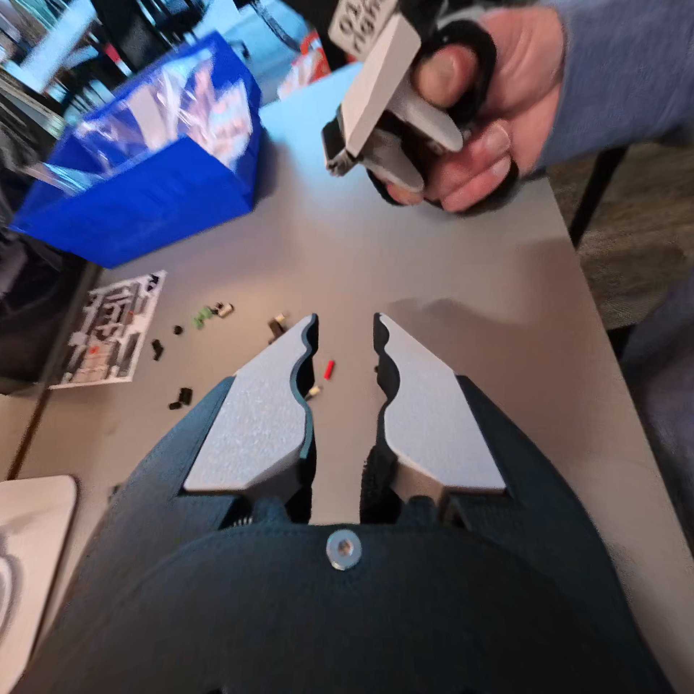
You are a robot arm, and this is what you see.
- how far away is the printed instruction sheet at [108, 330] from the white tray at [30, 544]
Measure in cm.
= 23.6
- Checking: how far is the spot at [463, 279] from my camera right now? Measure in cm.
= 22.6
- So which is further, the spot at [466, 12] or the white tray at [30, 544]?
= spot at [466, 12]
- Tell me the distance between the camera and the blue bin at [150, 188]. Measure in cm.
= 31.5
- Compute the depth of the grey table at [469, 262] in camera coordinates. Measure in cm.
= 22.9
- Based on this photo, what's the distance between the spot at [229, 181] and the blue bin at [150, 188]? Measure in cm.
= 8.4
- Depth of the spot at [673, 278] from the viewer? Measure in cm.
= 80.9
